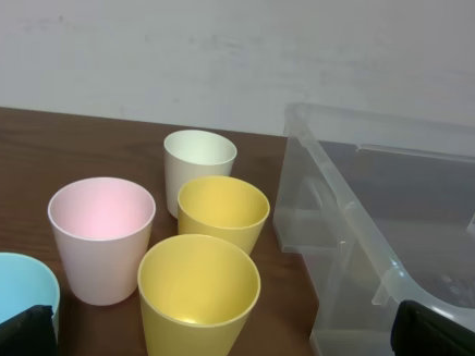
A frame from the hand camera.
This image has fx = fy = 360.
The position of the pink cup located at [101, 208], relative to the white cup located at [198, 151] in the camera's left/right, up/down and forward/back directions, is 76 millimetres to the left, 59 millimetres down and 96 millimetres back.
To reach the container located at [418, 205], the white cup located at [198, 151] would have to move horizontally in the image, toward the right.
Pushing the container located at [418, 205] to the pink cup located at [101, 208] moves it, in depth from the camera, closer
